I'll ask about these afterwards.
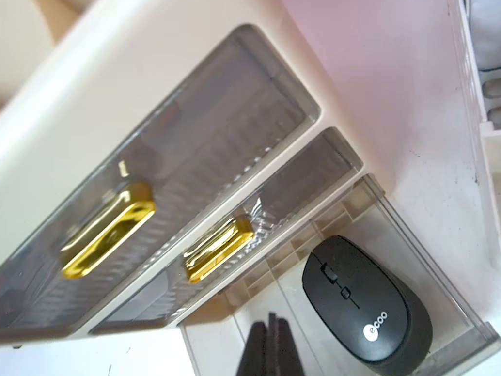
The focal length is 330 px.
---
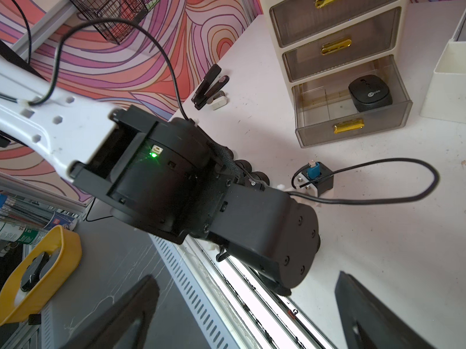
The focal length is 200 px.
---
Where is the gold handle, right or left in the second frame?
right

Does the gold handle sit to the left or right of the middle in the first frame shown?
left

